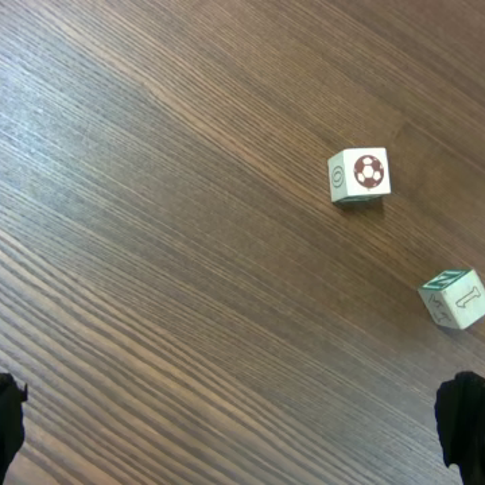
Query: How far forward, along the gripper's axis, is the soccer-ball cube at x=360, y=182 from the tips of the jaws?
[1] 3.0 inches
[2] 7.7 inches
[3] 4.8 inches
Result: 2
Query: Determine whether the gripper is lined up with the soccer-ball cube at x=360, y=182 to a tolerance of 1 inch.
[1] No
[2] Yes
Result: 1
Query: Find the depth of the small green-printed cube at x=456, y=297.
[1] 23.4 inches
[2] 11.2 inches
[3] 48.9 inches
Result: 2
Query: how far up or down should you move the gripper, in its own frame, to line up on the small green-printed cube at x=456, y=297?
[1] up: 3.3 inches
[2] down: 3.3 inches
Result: 2
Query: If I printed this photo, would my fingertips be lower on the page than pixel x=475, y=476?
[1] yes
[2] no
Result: 2
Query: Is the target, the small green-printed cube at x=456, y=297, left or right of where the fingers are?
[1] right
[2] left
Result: 1
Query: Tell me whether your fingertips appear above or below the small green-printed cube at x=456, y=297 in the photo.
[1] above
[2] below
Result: 2
